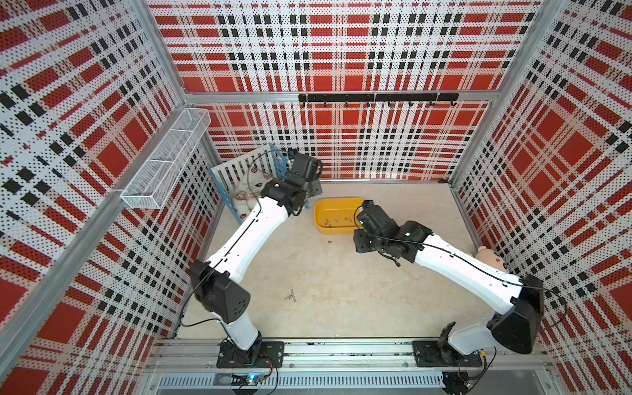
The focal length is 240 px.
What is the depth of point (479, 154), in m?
1.08
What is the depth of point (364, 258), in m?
0.97
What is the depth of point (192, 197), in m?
1.00
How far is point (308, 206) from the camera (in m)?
1.11
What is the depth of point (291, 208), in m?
0.55
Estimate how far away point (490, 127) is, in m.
1.00
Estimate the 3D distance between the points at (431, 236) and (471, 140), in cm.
78.6
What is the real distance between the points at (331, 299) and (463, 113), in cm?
90.6
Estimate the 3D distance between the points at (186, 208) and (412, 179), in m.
1.06
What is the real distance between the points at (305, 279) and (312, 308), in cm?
10.5
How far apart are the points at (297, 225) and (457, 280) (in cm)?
72.2
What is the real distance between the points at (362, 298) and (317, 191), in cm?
43.5
